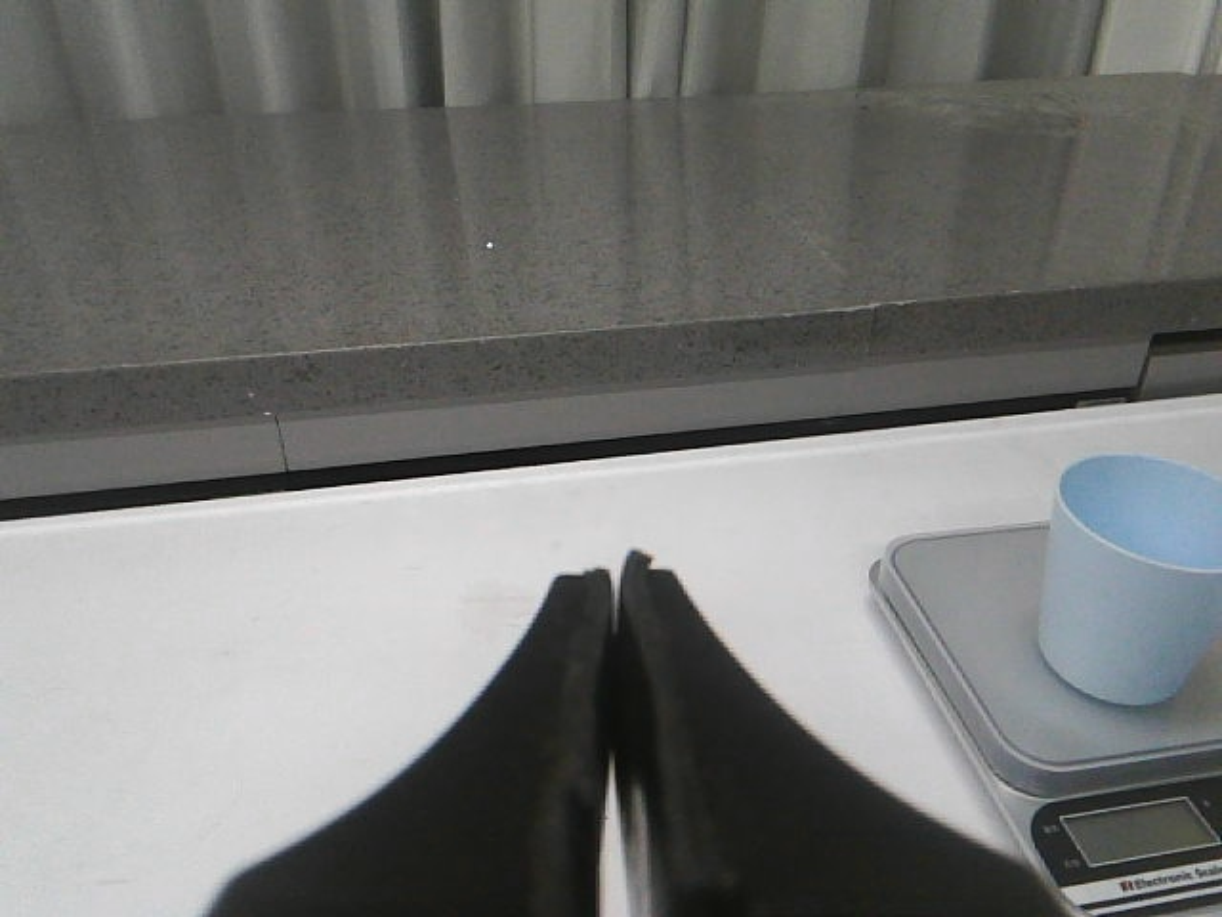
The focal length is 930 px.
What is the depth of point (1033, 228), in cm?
72.3
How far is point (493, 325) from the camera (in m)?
0.577
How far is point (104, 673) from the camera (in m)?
0.461
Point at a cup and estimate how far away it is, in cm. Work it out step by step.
Location: (1131, 602)
Endpoints: (1130, 455), (1130, 703)
Span in pixels = 703 - 455 = 248 px
Physical span ≈ 10.3 cm
Distance = focal length * physical span / span in pixels = 930 * 10.3 / 248 = 38.6 cm
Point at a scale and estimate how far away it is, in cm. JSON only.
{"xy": [1104, 791], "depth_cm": 37.5}
